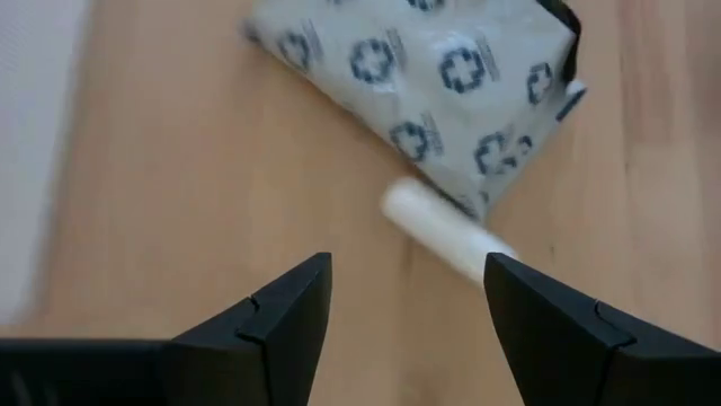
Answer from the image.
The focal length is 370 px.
Say which is more distant from the camera: the spot at (115, 37) or the spot at (49, 256).
(1) the spot at (115, 37)
(2) the spot at (49, 256)
Answer: (1)
Please compare the spot at (682, 148) and the spot at (195, 376) and say which is nearer to the camera.
(1) the spot at (682, 148)
(2) the spot at (195, 376)
Answer: (2)
How far is the spot at (115, 37) located from the spot at (49, 256)?
(1) 91 mm
(2) 137 mm
(3) 40 mm
(4) 60 mm
Answer: (2)
I want to know how far the spot at (114, 132) is from the camera.
(1) 127 mm
(2) 212 mm
(3) 76 mm
(4) 45 mm
Answer: (2)
For the log: distance between the spot at (535, 155) and the spot at (195, 376)?
(1) 337 mm
(2) 219 mm
Answer: (2)
